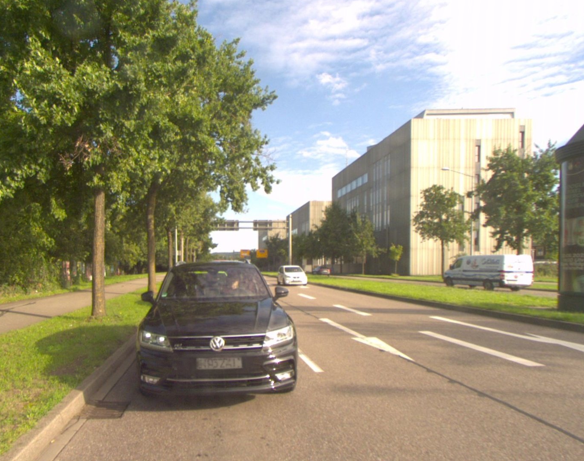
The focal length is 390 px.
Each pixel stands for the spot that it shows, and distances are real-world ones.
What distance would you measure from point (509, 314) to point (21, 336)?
40.1ft

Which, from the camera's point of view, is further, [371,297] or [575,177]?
[371,297]

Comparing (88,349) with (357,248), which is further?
(357,248)

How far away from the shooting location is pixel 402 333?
961 cm

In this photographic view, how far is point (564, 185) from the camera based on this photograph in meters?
12.5

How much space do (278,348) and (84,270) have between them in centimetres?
2972

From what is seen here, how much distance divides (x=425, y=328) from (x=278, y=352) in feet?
23.6

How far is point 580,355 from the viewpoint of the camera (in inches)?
302

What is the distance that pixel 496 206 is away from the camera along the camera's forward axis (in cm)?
3225

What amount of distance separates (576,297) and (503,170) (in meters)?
25.0

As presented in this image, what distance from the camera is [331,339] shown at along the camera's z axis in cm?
869

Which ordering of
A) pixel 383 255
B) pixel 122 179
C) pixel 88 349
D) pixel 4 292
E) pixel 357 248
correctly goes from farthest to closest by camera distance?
1. pixel 383 255
2. pixel 357 248
3. pixel 4 292
4. pixel 122 179
5. pixel 88 349

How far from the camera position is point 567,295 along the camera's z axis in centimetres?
1193

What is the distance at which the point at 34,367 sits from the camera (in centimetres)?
531

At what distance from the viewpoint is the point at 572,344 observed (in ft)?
28.4

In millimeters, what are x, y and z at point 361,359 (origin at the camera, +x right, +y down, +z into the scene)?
(1108, 2244, 6952)

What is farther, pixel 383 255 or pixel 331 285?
pixel 383 255

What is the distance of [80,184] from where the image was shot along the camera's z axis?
35.8 ft

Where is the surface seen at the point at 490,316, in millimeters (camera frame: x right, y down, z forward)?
(5147, 2418, 11858)

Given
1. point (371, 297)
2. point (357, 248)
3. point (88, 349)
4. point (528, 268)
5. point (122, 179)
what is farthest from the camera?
point (357, 248)

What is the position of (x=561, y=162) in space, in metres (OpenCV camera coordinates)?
(6.80, -1.68, 12.45)

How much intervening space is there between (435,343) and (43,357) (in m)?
7.59

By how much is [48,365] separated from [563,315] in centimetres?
1250
